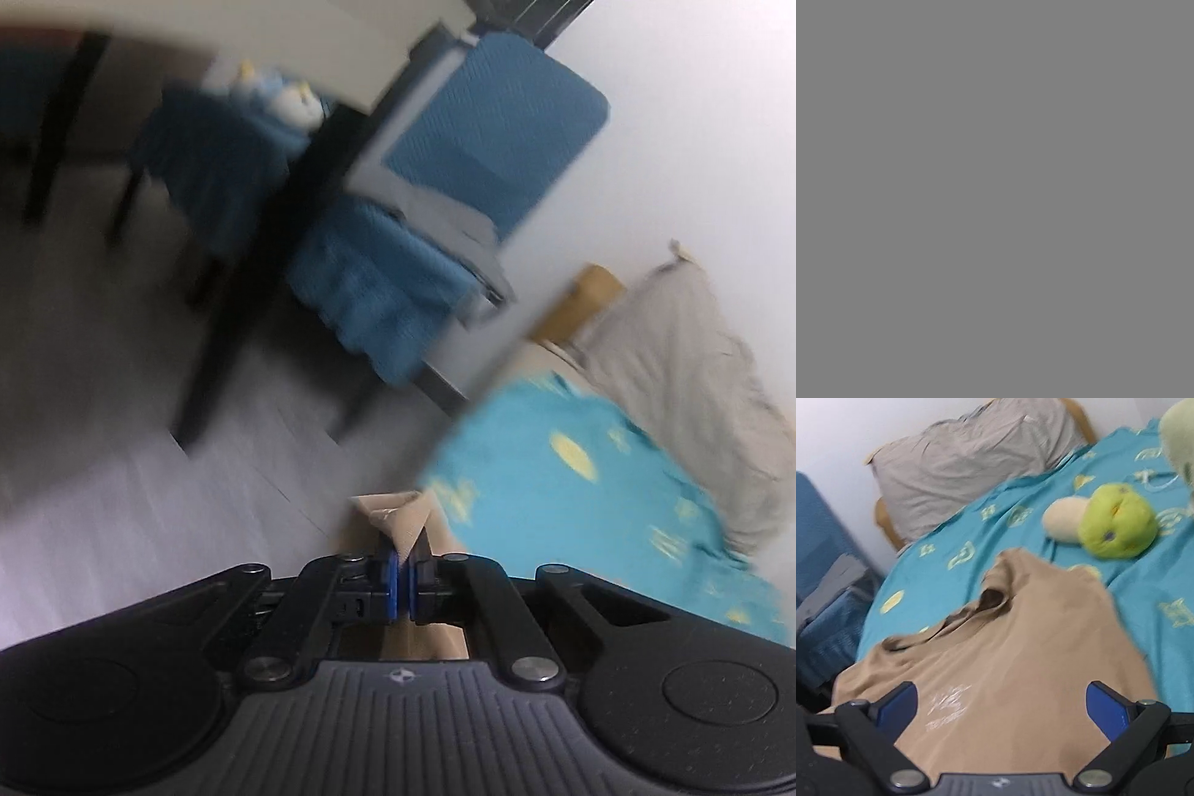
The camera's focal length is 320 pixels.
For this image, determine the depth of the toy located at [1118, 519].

42.3 centimeters

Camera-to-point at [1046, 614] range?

38.4 centimeters

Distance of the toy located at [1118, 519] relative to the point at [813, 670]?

113.6 centimeters

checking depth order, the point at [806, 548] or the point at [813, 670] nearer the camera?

The point at [813, 670]

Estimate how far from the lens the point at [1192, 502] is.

32.8 centimeters

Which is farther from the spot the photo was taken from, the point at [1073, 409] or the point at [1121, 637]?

The point at [1073, 409]

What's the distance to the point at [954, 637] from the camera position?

45.8 centimeters

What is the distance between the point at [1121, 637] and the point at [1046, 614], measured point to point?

9.7 centimeters

